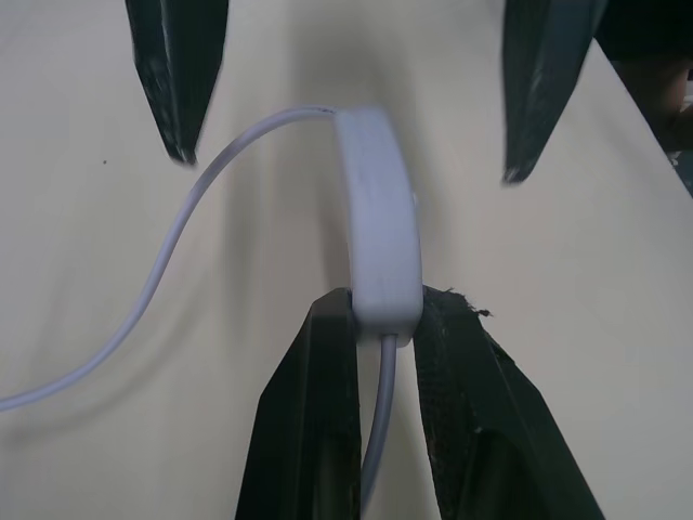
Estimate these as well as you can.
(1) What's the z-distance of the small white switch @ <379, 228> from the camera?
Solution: Approximately 3.2 inches.
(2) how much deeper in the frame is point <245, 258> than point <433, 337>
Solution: 4.3 inches.
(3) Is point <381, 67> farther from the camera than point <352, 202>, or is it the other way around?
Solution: Point <381, 67> is more distant.
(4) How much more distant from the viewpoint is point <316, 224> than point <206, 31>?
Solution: Close to 3.8 inches.
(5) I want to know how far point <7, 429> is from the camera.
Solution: Somewhere near 6.1 inches.
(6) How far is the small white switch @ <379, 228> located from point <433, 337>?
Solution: Straight line: 0.9 inches.
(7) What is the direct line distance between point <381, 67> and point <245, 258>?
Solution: It's about 5.4 inches.
